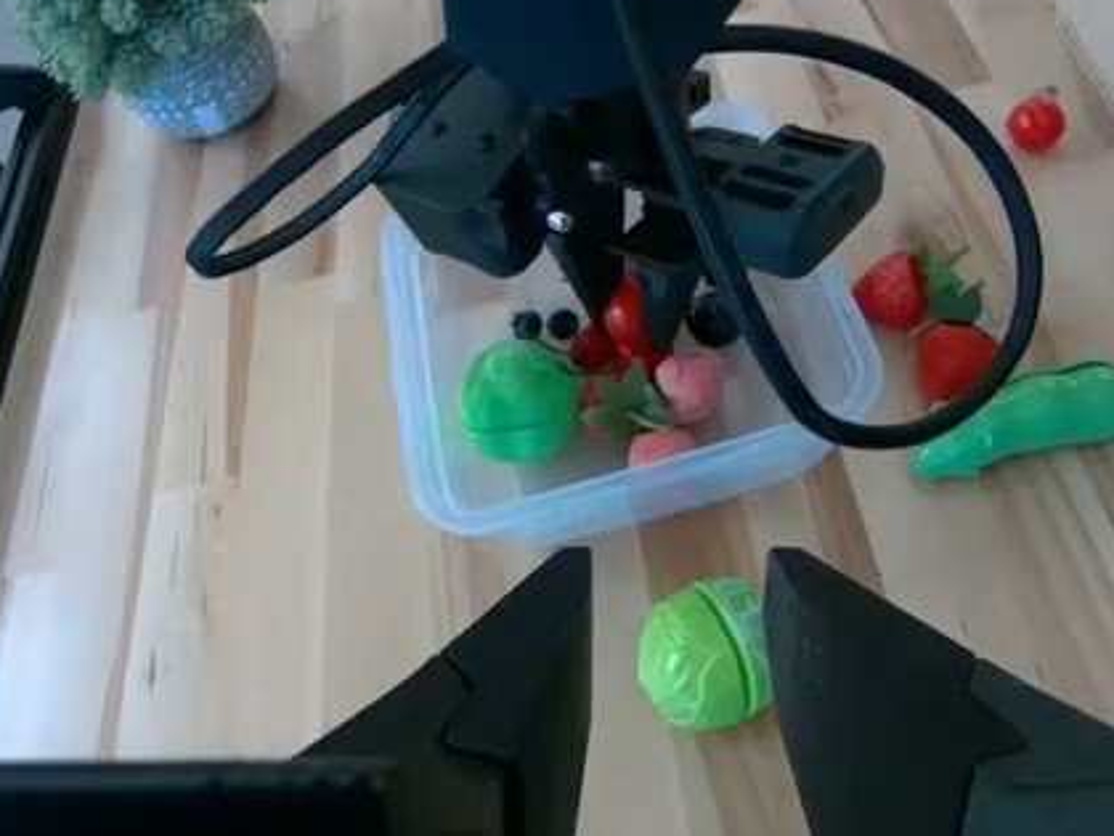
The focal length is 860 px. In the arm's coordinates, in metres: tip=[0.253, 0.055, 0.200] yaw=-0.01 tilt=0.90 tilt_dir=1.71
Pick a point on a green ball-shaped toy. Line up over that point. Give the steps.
Green ball-shaped toy: pixel (696, 654)
Going straight down, the gripper lands at: (765, 824)
Error right in the picture ≈ -0.017 m
Error up in the picture ≈ 0.049 m
Picture right, in the arm's axes = (cos(yaw), sin(yaw)) = (cos(-0.01), sin(-0.01)) = (1.000, -0.010)
Picture up, in the arm's axes = (-sin(yaw), cos(yaw)) = (0.010, 1.000)
Move = error right * picture right + error up * picture up = -0.017 * (1.000, -0.010) + 0.049 * (0.010, 1.000) = (-0.017, 0.049) m
Target = tip + move = (0.253, 0.055) + (-0.017, 0.049) = (0.236, 0.104) m
Length of the move = sqrt((-0.017)^2 + 0.049^2) = 0.052 m
Lined up before moving (within 0.02 m)? 0.052 >= 0.02, so no
